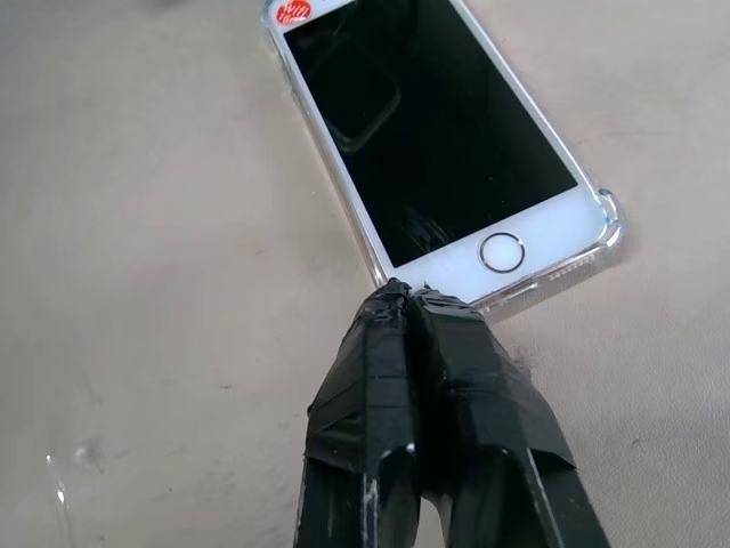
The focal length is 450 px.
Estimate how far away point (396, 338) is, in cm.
7.2
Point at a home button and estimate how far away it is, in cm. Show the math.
Location: (503, 250)
Opposite edges: (480, 252), (524, 252)
Size in the image = 524 - 480 = 44 px
True size: about 1.0 cm
Distance from the camera = focal length * true size / size in the image = 450 * 1.0 / 44 = 10.2 cm
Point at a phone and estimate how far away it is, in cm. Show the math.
Location: (468, 199)
Opposite edges: (332, 172), (523, 89)
Size in the image = sqrt((523 - 332)^2 + (172 - 89)^2) = 208 px
True size: about 5.7 cm
Distance from the camera = focal length * true size / size in the image = 450 * 5.7 / 208 = 12.3 cm
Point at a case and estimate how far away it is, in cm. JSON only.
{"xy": [543, 284], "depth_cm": 10.5}
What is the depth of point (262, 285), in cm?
11.8
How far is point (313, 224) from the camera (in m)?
0.121
